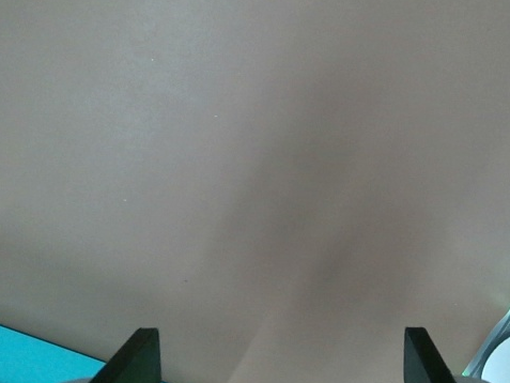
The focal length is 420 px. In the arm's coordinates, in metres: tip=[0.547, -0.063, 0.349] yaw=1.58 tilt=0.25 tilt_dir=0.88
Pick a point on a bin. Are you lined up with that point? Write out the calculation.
Bin: pixel (28, 371)
Going straight down, the gripper lands at: (244, 159)
Error right in the image ≈ -0.248 m
Error up in the image ≈ -0.208 m
Image right, in the arm's axes = (cos(yaw), sin(yaw)) = (cos(1.58), sin(1.58)) = (-0.009, 1.000)
Image up, in the arm's axes = (-sin(yaw), cos(yaw)) = (-1.000, -0.009)
Move = error right × image right + error up × image up = -0.248 × (-0.009, 1.000) + (-0.208) × (-1.000, -0.009) = (0.210, -0.246) m
Target = tip + move = (0.547, -0.063) + (0.210, -0.246) = (0.757, -0.309) m
Distance to move = √(0.210² + (-0.246)²) = 0.323 m
Lined up (within 0.02 m)? 0.323 ≥ 0.02, so no
